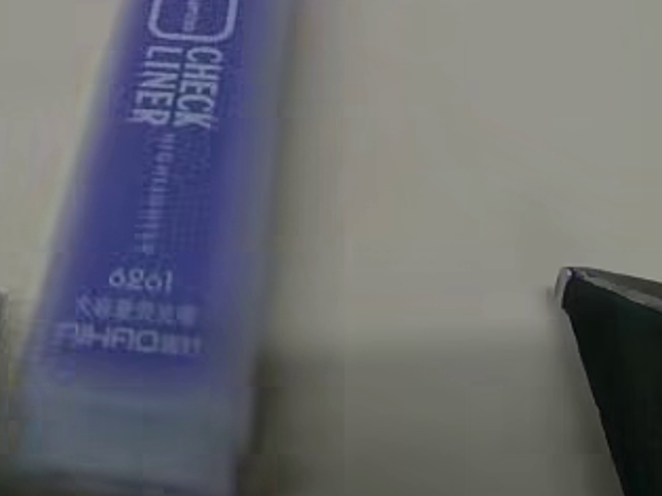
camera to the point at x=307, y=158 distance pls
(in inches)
4.6 in
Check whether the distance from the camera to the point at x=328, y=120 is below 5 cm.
nope
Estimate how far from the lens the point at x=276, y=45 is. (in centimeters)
10.9 cm
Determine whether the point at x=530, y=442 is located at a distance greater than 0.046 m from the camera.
yep
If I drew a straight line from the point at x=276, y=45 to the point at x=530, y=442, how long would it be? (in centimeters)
5.8 cm
